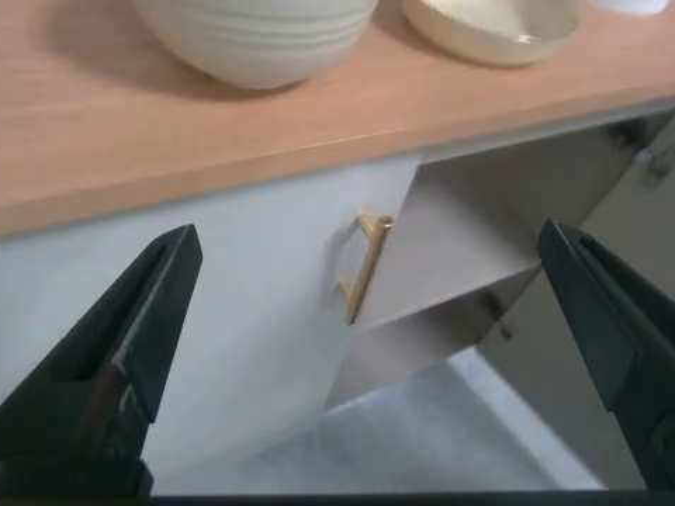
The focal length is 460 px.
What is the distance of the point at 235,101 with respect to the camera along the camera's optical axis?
258 mm

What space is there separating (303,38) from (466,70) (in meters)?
0.148

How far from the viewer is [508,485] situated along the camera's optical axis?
0.892 metres

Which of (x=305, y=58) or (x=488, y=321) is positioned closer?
(x=305, y=58)

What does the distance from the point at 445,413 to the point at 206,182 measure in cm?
82.1

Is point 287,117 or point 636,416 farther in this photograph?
point 287,117

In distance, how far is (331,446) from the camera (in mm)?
834

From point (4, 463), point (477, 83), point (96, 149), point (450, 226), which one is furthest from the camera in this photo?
point (450, 226)

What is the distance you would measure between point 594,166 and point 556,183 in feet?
0.204

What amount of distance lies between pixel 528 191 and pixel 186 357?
0.568 m

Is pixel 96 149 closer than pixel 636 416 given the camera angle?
No

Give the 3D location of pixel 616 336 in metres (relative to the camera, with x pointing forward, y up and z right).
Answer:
(0.089, -0.016, 0.055)

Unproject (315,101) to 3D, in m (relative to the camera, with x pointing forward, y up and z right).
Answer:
(0.274, 0.090, -0.013)

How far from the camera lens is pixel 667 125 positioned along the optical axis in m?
0.535

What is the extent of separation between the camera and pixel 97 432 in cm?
7.1

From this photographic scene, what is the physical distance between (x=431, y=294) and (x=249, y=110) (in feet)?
1.496

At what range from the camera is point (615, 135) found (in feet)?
1.919

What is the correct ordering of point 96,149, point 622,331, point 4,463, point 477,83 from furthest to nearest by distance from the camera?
point 477,83 > point 96,149 > point 622,331 > point 4,463

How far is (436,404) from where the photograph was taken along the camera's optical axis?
3.033 feet

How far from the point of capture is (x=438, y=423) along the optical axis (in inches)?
35.70

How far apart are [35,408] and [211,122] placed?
0.200m

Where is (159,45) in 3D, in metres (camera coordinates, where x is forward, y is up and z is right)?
(0.279, 0.126, -0.108)

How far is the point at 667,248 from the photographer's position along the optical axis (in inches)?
22.83
